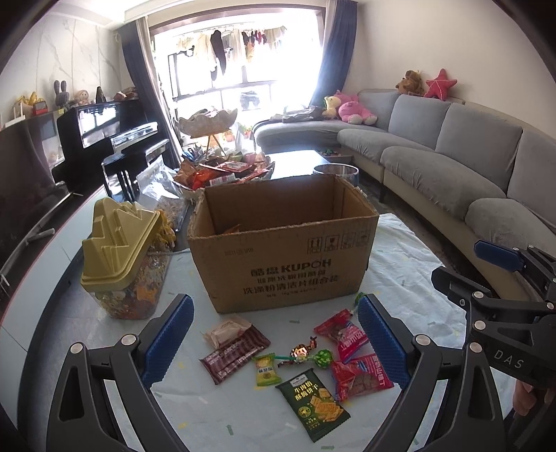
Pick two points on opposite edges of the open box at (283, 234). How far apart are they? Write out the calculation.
Physical size ~ 20.4 cm
Edge pixels: (277, 179), (291, 305)
Size in pixels = sqrt((291 - 277)**2 + (305 - 179)**2) = 127 px
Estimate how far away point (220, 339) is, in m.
0.253
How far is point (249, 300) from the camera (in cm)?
29.6
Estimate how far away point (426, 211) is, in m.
0.904
